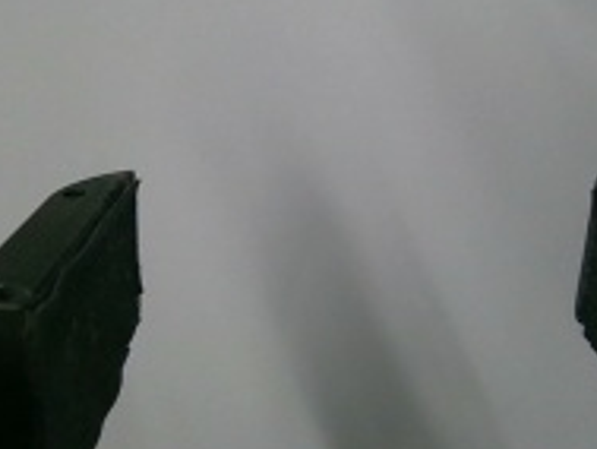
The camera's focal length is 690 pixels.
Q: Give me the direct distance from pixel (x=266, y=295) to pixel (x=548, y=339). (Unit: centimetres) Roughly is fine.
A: Best guess: 6cm.
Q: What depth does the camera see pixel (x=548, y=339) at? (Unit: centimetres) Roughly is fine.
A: Estimated at 15cm.
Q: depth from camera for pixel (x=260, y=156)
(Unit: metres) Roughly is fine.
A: Around 0.16m.
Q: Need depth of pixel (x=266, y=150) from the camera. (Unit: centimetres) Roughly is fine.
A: Looks like 16cm.
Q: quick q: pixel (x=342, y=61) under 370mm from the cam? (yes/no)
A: Yes.
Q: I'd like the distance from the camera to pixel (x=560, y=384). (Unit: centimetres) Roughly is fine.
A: 14cm.
